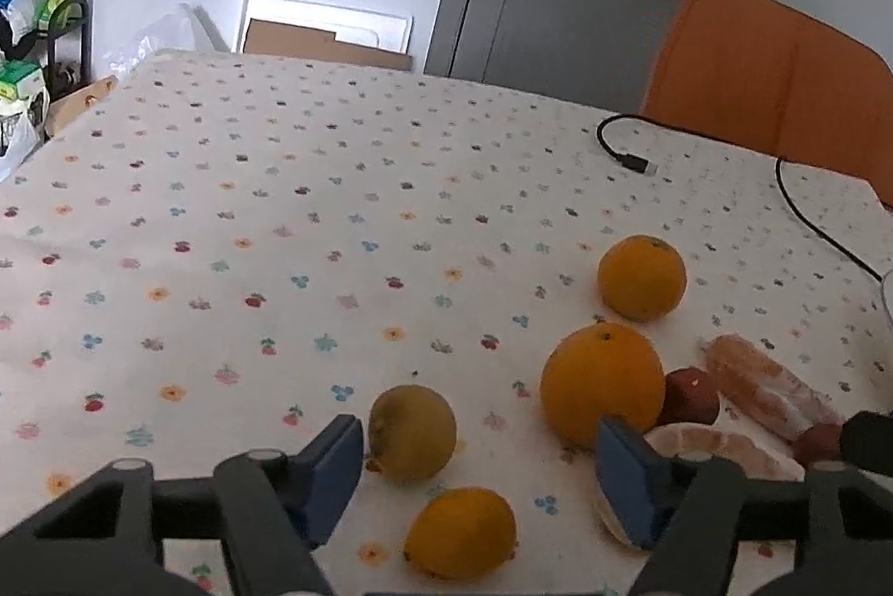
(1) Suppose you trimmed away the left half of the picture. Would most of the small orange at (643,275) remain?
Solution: yes
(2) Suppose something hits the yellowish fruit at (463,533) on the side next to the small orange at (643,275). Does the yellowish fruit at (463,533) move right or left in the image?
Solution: left
